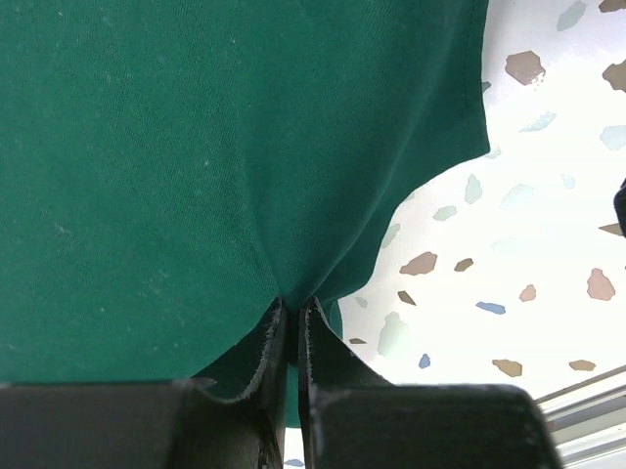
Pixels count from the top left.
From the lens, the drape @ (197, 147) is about 7.0 inches away.
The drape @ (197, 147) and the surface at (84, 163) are 2.4 inches apart.
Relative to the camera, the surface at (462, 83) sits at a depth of 6.3 inches.
